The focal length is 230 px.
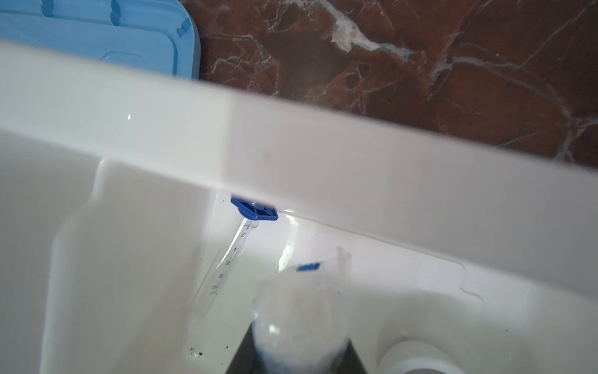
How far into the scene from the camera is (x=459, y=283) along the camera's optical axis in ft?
0.619

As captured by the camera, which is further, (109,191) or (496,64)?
(496,64)

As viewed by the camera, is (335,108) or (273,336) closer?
(273,336)

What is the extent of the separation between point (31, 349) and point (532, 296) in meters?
0.309

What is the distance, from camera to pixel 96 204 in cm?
11.0

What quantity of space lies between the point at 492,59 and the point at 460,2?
47mm

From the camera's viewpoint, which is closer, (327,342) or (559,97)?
(327,342)

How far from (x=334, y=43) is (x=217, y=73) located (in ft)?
0.340

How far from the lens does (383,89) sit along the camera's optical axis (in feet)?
0.621

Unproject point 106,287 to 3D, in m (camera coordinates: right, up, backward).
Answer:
(-0.109, -0.053, -0.128)

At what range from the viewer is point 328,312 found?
0.078m

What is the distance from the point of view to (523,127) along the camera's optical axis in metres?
0.179

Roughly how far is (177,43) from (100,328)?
0.683ft

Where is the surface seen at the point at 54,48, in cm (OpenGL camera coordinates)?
(-23.9, 12.7, -22.2)

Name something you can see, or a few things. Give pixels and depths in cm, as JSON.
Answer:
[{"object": "bin floor", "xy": [374, 281], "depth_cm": 19.8}]

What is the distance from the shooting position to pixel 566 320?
6.32 inches

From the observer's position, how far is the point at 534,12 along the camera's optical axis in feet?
0.567

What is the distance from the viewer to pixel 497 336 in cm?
18.9
